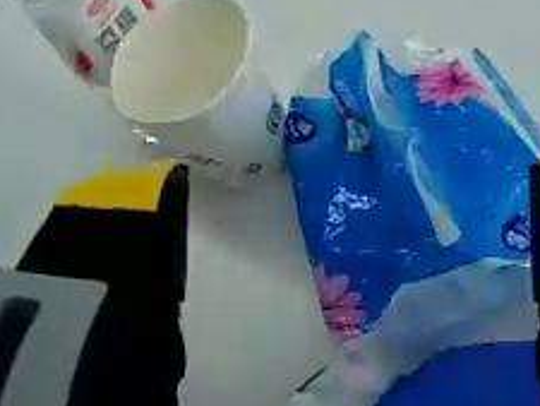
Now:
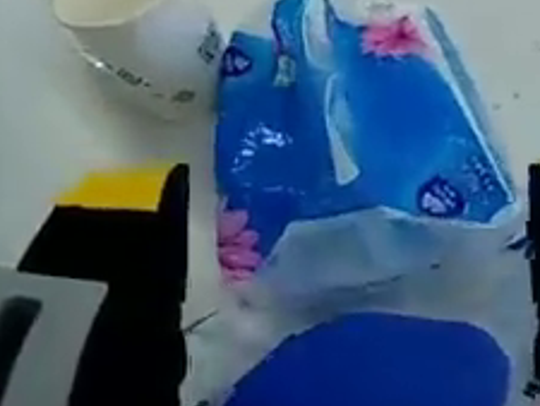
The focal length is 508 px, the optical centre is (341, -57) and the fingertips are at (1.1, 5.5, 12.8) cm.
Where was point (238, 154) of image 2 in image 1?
[327, 222]
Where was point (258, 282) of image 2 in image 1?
[368, 339]
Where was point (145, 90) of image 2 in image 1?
[215, 167]
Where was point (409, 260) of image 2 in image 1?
[502, 295]
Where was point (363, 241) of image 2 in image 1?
[463, 286]
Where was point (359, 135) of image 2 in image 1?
[442, 188]
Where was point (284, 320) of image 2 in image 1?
[395, 368]
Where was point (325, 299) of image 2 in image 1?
[432, 344]
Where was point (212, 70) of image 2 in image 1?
[277, 139]
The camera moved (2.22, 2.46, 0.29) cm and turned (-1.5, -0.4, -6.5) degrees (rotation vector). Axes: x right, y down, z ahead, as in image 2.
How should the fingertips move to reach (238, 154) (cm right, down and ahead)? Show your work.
Match in image 1: (327, 222)
Lens distortion: large, but it mostly cancels out here
Corrected for the turn = (327, 222) rotated by (1.5, 0.4, 6.5) degrees = (300, 202)
Shift in x = 300 - 238 = 62 px
Pixels from centre = 300 - 341 = -41 px
Depth = (focal length × move right - pixels from centre × move ahead) / shift = (508 × 2.22 - (-41) × 0.29) / 62 = (1127.76 - (-11.89)) / 62 = 1139.65 / 62 = 18.4 cm
Right of the camera ≈ -4.0 cm
Down from the camera ≈ 8.3 cm
From the fingertips = (right, down, depth) - fingertips = (-4.0, 8.3, 18.4) - (1.1, 5.5, 12.8) = (-5.1, 2.8, 5.6) cm
Would the fingertips close on that exact spot? no
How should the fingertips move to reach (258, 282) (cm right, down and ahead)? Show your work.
Match in image 1: (368, 339)
Lens distortion: too large to triangulate
Depth by eye ≈ 14.7 cm
Right of the camera ≈ -2.9 cm
Down from the camera ≈ 11.9 cm
From the fingertips = (right, down, depth) - fingertips = (-2.9, 11.9, 14.7) - (1.1, 5.5, 12.8) = (-4.0, 6.4, 1.9) cm
Would the fingertips close on that exact spot? no
